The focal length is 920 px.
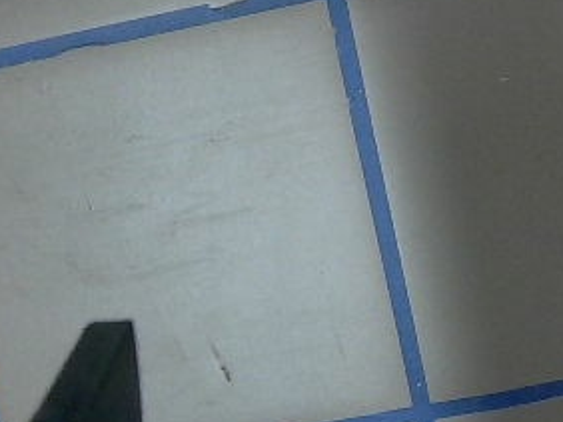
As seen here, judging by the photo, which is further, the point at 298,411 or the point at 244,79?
the point at 298,411

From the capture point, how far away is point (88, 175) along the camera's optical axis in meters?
0.490

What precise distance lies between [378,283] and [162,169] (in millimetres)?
127

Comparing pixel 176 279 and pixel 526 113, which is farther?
pixel 176 279

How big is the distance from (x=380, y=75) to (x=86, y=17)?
153 millimetres

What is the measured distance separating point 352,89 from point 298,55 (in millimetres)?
32

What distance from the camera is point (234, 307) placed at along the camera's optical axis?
1.626 feet

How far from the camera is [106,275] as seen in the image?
0.500 meters

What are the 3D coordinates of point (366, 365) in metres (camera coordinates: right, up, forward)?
(0.045, -0.081, 0.493)

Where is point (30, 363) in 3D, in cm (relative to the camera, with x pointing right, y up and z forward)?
(-13.4, -8.1, 51.5)

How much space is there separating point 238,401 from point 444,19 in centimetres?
22.8

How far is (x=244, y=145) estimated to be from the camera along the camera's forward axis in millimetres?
478

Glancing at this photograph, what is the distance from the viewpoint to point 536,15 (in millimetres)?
448

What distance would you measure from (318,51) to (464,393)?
0.194 m

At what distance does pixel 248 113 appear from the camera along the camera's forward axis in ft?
1.555

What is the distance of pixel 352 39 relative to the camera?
1.510 ft

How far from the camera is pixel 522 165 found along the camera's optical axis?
0.463 m

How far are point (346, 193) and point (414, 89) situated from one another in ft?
0.210

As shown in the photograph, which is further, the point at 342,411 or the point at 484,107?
the point at 342,411

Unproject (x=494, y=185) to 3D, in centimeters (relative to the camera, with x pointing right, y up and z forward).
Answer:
(10.8, 1.3, 46.6)

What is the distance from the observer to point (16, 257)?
504mm
